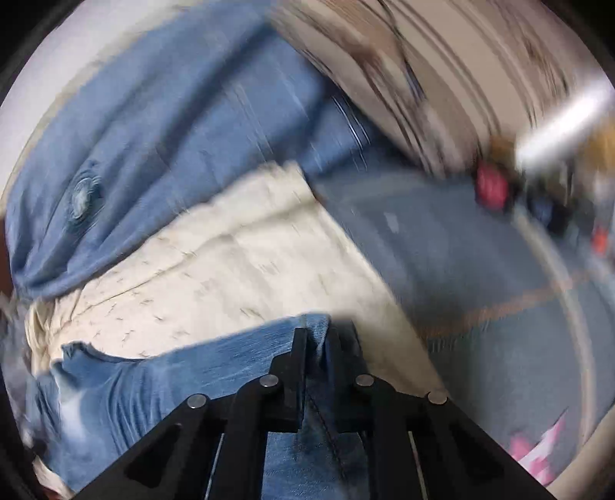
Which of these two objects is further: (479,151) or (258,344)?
(479,151)

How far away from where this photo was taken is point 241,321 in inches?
7.13

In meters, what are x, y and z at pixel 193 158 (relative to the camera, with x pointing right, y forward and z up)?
(-0.190, 0.312, 0.179)

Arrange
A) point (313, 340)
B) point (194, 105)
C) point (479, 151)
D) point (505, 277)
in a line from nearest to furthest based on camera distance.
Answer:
1. point (313, 340)
2. point (505, 277)
3. point (479, 151)
4. point (194, 105)

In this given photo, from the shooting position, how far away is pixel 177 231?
0.302 meters

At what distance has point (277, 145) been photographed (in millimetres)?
323

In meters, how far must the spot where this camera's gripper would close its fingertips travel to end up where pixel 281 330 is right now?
0.020

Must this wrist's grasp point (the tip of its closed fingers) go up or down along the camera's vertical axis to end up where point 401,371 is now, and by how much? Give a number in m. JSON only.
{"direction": "down", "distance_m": 0.026}

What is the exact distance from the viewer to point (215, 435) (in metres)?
0.060

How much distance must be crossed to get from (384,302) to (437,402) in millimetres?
106

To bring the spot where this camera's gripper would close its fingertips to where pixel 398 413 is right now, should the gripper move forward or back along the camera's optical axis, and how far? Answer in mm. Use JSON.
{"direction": "back", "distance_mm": 70}

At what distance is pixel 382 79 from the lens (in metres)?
0.167

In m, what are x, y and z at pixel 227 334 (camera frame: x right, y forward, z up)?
(-0.067, 0.175, -0.050)

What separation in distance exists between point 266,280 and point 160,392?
132 millimetres

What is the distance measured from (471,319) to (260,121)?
367mm

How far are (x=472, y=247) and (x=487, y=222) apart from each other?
4.7 centimetres

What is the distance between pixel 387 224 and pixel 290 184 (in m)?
0.116

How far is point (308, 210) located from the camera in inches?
9.82

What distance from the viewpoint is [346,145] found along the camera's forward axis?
13.08 inches

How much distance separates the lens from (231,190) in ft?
0.995

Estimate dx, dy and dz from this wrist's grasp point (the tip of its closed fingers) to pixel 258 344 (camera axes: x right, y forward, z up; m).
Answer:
(-0.033, 0.005, -0.007)

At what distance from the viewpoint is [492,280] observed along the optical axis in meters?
0.153

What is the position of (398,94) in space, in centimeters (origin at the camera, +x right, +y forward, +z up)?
(8.6, 17.3, 17.5)

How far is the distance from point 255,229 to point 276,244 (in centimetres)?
3.8

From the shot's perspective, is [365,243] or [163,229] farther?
[163,229]

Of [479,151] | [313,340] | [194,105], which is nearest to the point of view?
[313,340]

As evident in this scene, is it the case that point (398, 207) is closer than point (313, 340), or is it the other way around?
point (313, 340)
